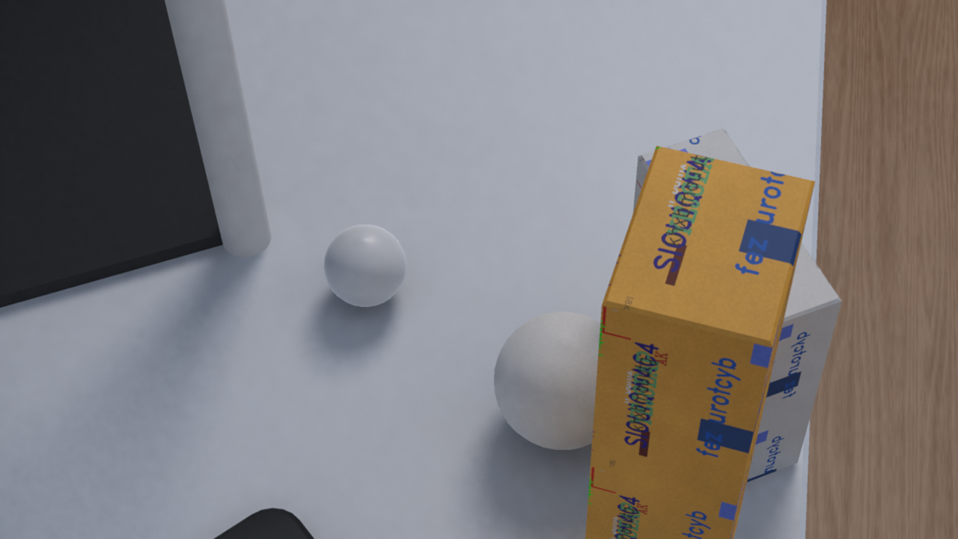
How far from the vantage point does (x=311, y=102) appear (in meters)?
0.596

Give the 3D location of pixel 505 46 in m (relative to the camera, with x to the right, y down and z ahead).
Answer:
(0.010, -0.086, 0.613)

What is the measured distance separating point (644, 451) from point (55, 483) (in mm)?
218

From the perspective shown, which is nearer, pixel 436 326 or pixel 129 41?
pixel 436 326

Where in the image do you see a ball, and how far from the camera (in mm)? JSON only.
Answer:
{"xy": [364, 265], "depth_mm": 517}

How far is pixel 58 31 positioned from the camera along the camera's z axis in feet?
2.014

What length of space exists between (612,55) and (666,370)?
0.953ft

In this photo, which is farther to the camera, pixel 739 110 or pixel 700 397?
pixel 739 110

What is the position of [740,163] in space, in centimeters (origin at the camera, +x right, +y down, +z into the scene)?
(7.6, -3.1, 45.8)

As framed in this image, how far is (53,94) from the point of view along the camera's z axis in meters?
0.593

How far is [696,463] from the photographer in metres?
0.362

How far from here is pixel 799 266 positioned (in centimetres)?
43.5

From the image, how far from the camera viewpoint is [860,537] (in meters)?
1.240

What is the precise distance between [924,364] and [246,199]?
0.932 m

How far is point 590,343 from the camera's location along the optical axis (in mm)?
477

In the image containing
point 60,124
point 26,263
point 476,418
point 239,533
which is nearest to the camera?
point 239,533

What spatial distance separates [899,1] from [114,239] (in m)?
1.218

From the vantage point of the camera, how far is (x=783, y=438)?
1.572 feet
